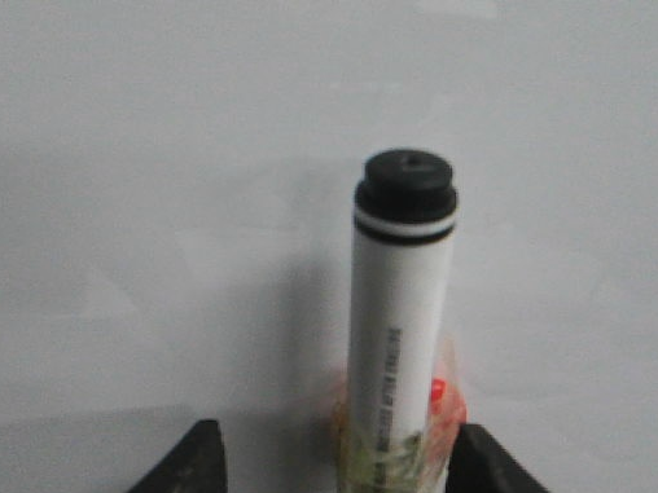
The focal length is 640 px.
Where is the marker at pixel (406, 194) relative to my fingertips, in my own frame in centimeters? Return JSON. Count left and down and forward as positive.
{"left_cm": -1.0, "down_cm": -5.2, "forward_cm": -0.6}

